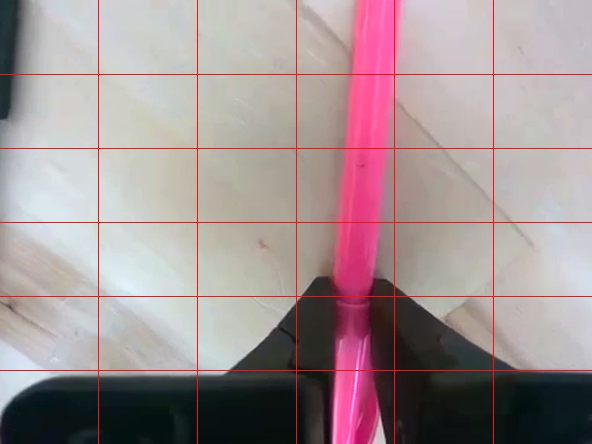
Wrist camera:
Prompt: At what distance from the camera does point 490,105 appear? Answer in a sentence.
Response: Point 490,105 sits about 0.091 m away.

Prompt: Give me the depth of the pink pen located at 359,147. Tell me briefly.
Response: Somewhere near 0.090 m.

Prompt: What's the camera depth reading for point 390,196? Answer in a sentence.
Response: The depth is 0.100 m.

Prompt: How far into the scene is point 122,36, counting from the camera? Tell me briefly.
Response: Depth: 0.094 m.

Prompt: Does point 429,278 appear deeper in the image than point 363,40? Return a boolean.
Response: True

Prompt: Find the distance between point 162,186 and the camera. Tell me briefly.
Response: Estimated at 0.105 m.

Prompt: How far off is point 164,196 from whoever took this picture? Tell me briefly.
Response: Looks like 0.106 m.

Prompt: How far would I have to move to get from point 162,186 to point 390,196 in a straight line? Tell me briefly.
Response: Estimated: 0.059 m.

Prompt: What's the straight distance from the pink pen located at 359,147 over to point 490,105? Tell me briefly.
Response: approx 0.032 m

